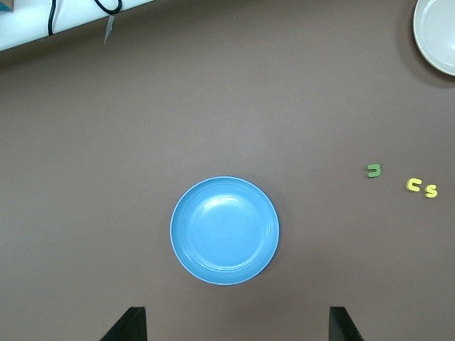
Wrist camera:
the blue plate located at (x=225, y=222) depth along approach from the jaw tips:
16 inches.
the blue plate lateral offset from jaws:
2 inches left.
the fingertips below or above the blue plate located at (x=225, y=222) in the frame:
Below.
